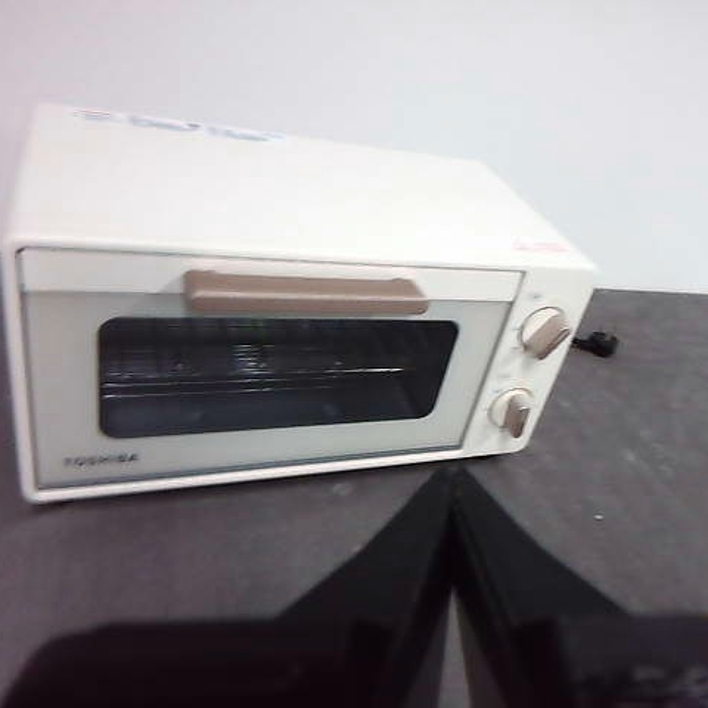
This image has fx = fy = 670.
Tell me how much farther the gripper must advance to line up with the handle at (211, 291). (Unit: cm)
22.8
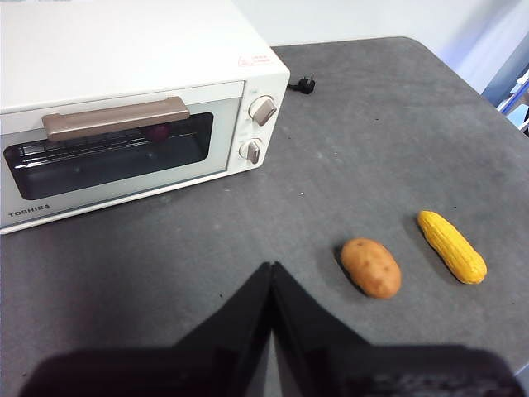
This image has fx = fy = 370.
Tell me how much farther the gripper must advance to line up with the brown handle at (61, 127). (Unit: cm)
24.0
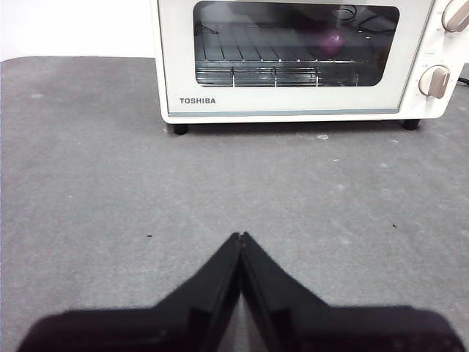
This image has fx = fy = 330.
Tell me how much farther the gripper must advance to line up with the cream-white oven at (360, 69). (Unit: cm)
30.8
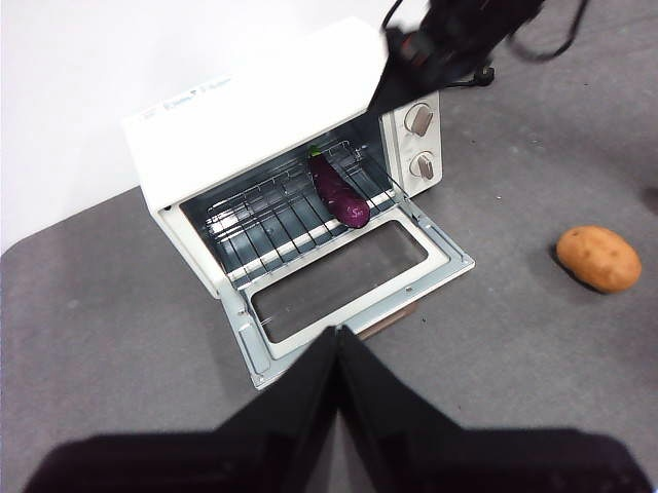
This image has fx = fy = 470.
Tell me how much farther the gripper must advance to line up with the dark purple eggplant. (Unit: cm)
44.3
